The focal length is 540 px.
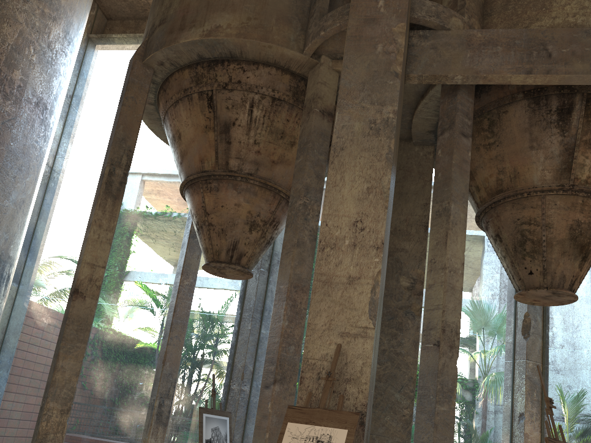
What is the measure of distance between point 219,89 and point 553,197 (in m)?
4.87

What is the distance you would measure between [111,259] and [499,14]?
4056cm

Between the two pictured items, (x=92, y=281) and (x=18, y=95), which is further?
(x=18, y=95)

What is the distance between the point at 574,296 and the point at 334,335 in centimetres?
426

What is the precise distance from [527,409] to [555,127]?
496 centimetres

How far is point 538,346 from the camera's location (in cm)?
971

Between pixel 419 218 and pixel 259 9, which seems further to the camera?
pixel 419 218

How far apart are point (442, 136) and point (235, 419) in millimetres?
6377

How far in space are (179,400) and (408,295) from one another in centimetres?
3271

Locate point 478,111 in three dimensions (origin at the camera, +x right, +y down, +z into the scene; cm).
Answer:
(257, -152, 783)

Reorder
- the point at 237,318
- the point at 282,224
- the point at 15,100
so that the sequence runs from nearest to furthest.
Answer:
the point at 282,224 < the point at 15,100 < the point at 237,318

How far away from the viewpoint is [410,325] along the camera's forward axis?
8.20m

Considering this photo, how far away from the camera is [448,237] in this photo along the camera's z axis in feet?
21.3

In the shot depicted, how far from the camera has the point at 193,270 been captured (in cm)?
1026

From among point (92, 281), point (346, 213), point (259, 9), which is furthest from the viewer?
point (259, 9)

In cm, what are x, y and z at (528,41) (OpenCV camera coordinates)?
(276, -211, 672)

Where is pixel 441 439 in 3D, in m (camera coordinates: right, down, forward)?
(1.60, 2.36, 5.63)

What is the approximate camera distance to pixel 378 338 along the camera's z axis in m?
5.62

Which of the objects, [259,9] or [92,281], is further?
[259,9]

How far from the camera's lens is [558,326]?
45.3 metres

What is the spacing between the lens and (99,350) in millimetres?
36264

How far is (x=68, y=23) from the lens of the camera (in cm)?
1088

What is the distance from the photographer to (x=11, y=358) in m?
32.2
